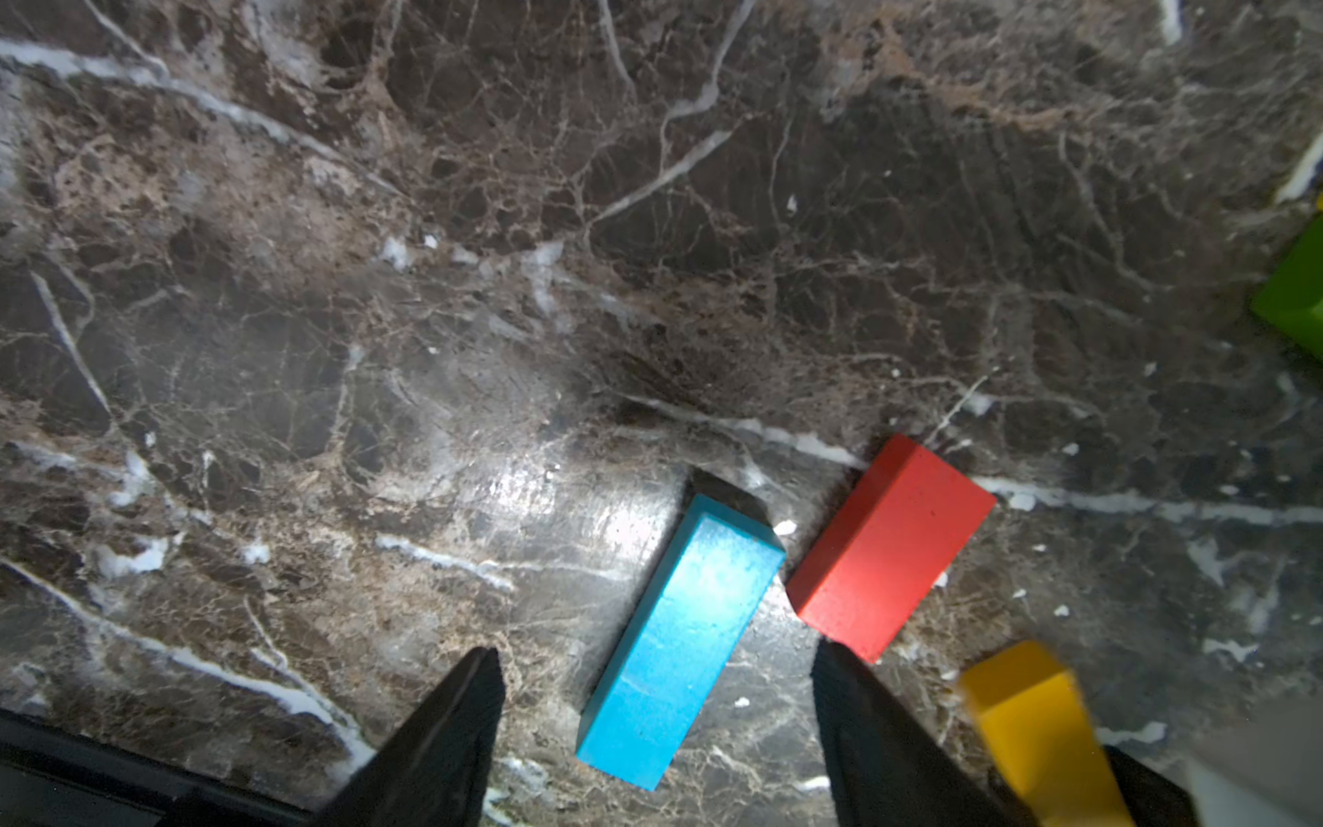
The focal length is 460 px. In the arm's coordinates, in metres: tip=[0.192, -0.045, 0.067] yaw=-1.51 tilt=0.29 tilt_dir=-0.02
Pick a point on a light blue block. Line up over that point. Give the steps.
Light blue block: at (723, 558)
Where the gripper would land: (646, 533)
Offset right in the image ≈ 0.023 m
Offset up in the image ≈ 0.000 m
Image right, in the arm's axes = (cos(yaw), sin(yaw)) = (cos(-1.51), sin(-1.51)) = (0.061, -0.998)
Image up, in the arm's axes = (-sin(yaw), cos(yaw)) = (0.998, 0.061)
Move = offset right × image right + offset up × image up = 0.023 × (0.061, -0.998) + 0.000 × (0.998, 0.061) = (0.001, -0.023) m
Goal = tip + move = (0.192, -0.045) + (0.001, -0.023) = (0.193, -0.068) m
Distance to move = √(0.001² + (-0.023)²) = 0.023 m
Lined up already (within 0.02 m)? 0.023 ≥ 0.02, so no
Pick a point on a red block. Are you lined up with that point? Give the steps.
Red block: at (911, 515)
Where the gripper would land: (646, 533)
Offset right in the image ≈ 0.077 m
Offset up in the image ≈ 0.012 m
Image right, in the arm's axes = (cos(yaw), sin(yaw)) = (cos(-1.51), sin(-1.51)) = (0.061, -0.998)
Image up, in the arm's axes = (-sin(yaw), cos(yaw)) = (0.998, 0.061)
Move = offset right × image right + offset up × image up = 0.077 × (0.061, -0.998) + 0.012 × (0.998, 0.061) = (0.017, -0.076) m
Goal = tip + move = (0.192, -0.045) + (0.017, -0.076) = (0.209, -0.121) m
Distance to move = √(0.017² + (-0.076)²) = 0.078 m
Lined up (within 0.02 m)? 0.078 ≥ 0.02, so no
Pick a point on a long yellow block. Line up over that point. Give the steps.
Long yellow block: at (1022, 693)
Where the gripper would land: (646, 533)
Offset right in the image ≈ 0.120 m
Offset up in the image ≈ -0.047 m
Image right, in the arm's axes = (cos(yaw), sin(yaw)) = (cos(-1.51), sin(-1.51)) = (0.061, -0.998)
Image up, in the arm's axes = (-sin(yaw), cos(yaw)) = (0.998, 0.061)
Move = offset right × image right + offset up × image up = 0.120 × (0.061, -0.998) + (-0.047) × (0.998, 0.061) = (-0.040, -0.123) m
Goal = tip + move = (0.192, -0.045) + (-0.040, -0.123) = (0.152, -0.168) m
Distance to move = √((-0.040)² + (-0.123)²) = 0.129 m
Lined up already (within 0.02 m)? 0.129 ≥ 0.02, so no
